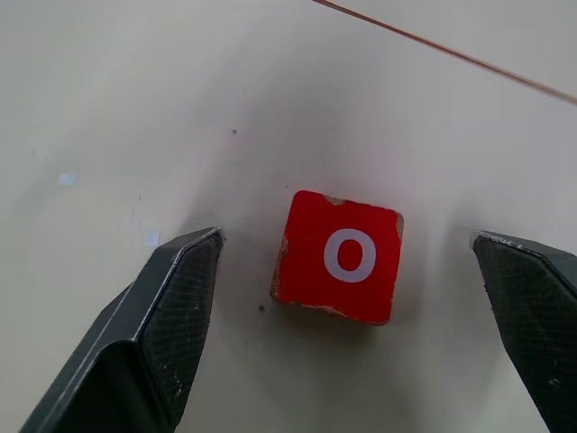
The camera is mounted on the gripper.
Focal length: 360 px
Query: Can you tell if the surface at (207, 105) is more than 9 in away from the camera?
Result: No
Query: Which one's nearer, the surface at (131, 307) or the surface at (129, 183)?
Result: surface at (131, 307)
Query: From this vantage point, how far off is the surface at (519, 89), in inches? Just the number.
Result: 4.7
